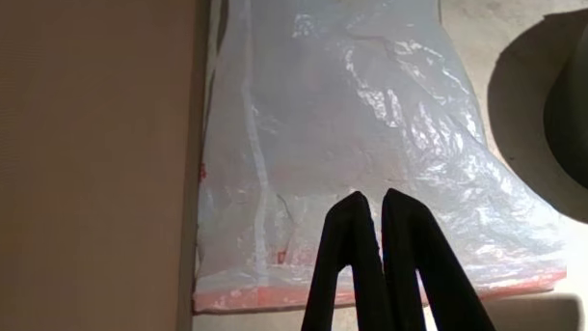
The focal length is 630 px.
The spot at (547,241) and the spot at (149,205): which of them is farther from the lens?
The spot at (547,241)
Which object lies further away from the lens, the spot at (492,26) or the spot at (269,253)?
The spot at (492,26)
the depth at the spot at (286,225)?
Approximately 695 mm
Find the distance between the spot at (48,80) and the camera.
Approximately 356 mm
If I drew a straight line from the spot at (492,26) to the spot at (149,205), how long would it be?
Approximately 556 mm
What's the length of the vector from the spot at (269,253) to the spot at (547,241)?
Approximately 297 mm
